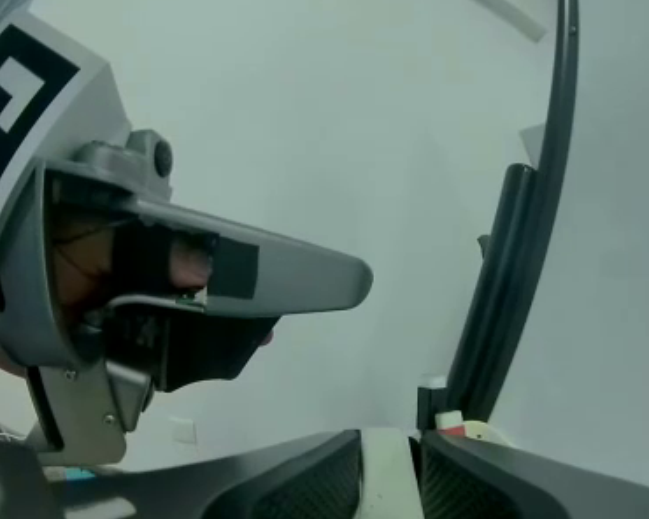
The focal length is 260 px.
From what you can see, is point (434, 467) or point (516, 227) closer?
point (434, 467)

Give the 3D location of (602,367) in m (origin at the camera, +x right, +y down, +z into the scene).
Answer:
(0.118, 0.044, 0.067)

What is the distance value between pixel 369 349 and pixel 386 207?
1.376 ft

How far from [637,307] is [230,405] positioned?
892 mm

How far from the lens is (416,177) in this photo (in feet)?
2.402

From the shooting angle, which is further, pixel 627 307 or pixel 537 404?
pixel 537 404

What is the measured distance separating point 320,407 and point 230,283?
2.598ft

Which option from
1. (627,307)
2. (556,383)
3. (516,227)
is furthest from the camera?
(516,227)

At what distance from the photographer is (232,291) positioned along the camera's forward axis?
95 mm

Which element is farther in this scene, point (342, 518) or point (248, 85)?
point (248, 85)

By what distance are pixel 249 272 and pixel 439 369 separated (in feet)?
2.855

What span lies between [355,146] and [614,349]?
0.742m

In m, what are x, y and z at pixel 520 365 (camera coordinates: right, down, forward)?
(0.108, 0.058, 0.113)

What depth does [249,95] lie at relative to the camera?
27.39 inches

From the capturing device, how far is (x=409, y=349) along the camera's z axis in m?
0.763

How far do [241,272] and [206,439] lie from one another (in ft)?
2.975

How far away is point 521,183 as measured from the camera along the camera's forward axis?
0.432 ft

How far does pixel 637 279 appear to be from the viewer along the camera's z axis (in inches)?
2.40

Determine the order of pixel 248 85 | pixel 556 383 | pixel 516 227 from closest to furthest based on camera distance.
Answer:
1. pixel 556 383
2. pixel 516 227
3. pixel 248 85

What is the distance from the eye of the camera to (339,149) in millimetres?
718

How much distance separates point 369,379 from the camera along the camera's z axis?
757 millimetres

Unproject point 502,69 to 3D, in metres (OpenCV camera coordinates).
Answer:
(0.569, -0.718, 0.723)

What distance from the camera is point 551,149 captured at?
11.8cm
